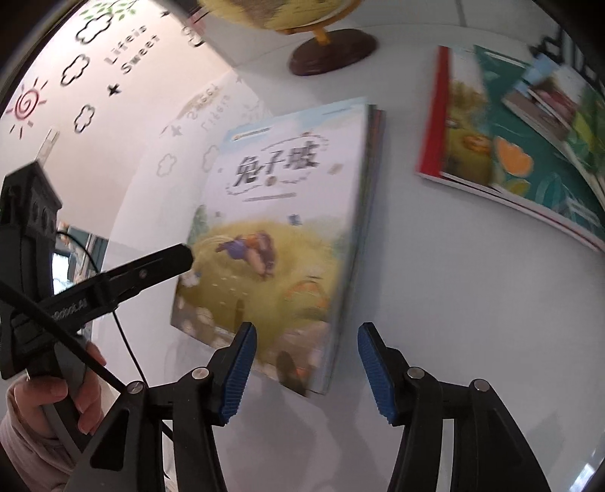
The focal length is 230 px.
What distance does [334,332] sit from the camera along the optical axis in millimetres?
129

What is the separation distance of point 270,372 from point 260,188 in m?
0.136

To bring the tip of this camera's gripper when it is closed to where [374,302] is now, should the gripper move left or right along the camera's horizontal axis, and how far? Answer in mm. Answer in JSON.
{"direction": "right", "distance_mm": 42}

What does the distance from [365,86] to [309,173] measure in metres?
0.139

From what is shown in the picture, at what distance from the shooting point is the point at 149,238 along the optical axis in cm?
30.1

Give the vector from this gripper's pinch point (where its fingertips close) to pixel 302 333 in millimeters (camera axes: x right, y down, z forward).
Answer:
(-3, 1, 2)

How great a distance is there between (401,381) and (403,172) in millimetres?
139

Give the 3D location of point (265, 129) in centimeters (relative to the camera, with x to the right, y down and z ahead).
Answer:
(-3.9, -13.4, 19.2)

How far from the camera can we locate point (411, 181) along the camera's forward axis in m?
0.143

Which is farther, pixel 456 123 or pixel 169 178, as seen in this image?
pixel 169 178

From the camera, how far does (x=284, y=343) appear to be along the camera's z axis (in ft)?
0.446

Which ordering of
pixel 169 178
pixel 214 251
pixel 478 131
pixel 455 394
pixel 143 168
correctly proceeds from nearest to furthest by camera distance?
pixel 455 394, pixel 478 131, pixel 214 251, pixel 169 178, pixel 143 168

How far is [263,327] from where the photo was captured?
0.146 metres

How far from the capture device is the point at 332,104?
0.163m

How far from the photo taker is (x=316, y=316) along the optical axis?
0.130m

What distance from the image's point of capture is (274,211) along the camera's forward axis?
0.162 metres

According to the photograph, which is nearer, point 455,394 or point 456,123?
point 455,394

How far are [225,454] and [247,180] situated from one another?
10.22 inches

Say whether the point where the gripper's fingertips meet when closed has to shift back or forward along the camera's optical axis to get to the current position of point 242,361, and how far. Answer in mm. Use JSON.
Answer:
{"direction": "back", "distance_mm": 41}

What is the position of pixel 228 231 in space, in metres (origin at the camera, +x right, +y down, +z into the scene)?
(-0.062, -0.030, 0.179)

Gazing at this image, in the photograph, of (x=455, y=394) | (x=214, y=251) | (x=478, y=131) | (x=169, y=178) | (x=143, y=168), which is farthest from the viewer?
(x=143, y=168)

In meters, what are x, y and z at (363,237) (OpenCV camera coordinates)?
(0.037, -0.020, 0.146)

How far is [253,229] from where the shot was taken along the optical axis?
0.548 feet

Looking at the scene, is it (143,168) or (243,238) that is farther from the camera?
(143,168)

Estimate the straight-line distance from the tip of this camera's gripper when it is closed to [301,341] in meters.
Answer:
0.007

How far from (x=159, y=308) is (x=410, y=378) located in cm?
28.4

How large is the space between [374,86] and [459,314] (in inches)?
8.83
